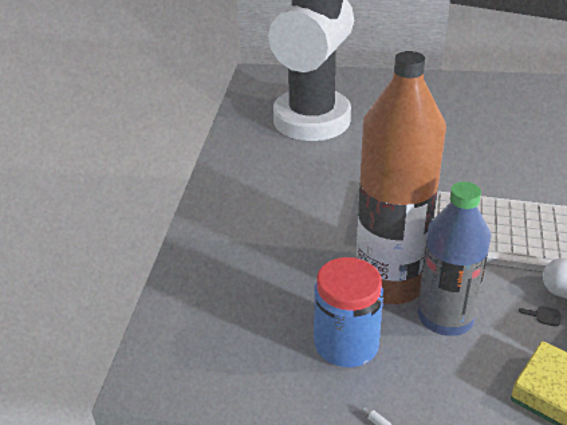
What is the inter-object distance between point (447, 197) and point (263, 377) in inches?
15.47

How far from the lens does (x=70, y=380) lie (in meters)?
1.583

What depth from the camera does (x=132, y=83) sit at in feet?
8.907

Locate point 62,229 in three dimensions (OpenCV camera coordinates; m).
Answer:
(-0.659, 0.053, 2.004)

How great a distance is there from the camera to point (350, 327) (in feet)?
2.401

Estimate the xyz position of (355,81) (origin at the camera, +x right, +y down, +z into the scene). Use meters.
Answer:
(0.139, -0.252, 1.303)

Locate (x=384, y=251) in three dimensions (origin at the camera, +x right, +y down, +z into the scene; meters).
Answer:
(0.116, 0.045, 0.802)

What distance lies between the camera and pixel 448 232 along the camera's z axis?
73.3 cm

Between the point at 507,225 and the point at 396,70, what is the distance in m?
0.349

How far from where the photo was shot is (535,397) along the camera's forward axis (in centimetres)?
71.7

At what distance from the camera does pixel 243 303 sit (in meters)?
0.857

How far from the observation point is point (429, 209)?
775 mm

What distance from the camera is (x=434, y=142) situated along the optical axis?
71.5 centimetres

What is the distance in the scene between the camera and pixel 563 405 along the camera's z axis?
0.704 meters

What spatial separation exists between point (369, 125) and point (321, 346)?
25.1 centimetres
